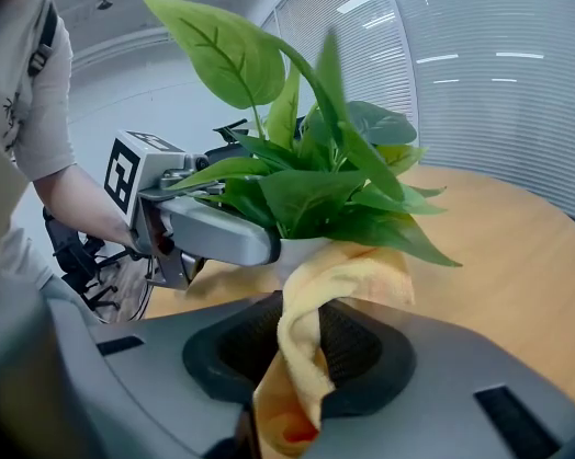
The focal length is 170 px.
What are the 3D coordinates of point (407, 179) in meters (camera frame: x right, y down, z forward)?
(0.398, -0.159, 0.452)

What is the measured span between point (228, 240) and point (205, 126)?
2586mm

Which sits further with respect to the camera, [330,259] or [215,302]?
[215,302]

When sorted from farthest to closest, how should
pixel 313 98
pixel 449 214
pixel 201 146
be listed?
pixel 201 146 > pixel 313 98 > pixel 449 214

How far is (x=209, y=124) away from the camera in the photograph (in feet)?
6.38

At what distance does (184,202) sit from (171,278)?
0.10 m

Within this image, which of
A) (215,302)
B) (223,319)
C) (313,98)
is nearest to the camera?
(223,319)

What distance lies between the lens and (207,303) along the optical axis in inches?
7.47

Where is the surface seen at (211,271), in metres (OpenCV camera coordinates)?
(-0.116, 0.065, 0.243)

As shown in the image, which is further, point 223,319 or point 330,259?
point 330,259

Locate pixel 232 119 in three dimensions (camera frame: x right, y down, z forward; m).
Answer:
(-0.822, -1.545, 2.019)

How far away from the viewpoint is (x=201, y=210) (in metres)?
0.10

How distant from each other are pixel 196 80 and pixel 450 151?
294.6 centimetres

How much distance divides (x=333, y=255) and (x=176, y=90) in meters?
2.92

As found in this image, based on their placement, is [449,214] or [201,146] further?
[201,146]

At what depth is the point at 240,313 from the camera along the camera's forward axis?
0.261 feet

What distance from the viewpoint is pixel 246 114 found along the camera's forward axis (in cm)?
205.1

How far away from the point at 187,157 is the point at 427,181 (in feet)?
1.98

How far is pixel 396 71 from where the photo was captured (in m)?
0.53

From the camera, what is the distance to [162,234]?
0.424 feet

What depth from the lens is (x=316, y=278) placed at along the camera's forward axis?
0.341 feet

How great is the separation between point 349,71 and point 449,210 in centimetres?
108.1

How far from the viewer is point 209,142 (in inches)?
80.24
